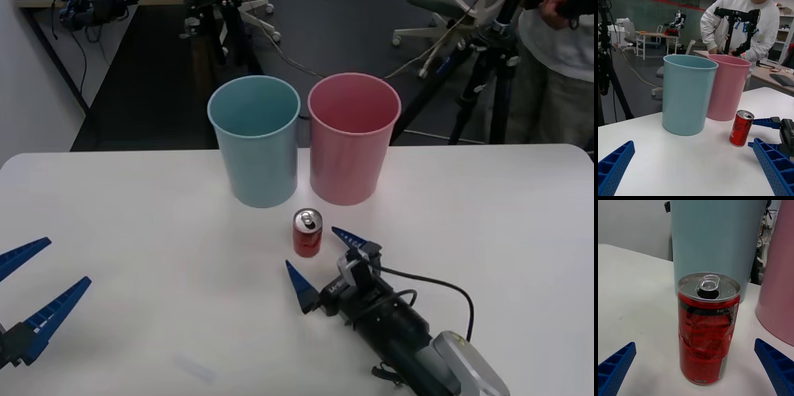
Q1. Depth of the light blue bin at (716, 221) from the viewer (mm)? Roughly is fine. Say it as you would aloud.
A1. two hundred twelve millimetres

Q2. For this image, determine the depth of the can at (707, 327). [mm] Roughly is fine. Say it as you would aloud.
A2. one hundred twenty-three millimetres

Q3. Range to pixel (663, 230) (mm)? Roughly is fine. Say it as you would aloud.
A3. one thousand six hundred forty-seven millimetres

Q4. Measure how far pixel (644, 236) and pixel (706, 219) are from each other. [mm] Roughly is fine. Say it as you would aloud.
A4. one thousand four hundred fifty-six millimetres

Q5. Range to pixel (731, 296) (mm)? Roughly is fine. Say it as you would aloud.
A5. one hundred sixteen millimetres

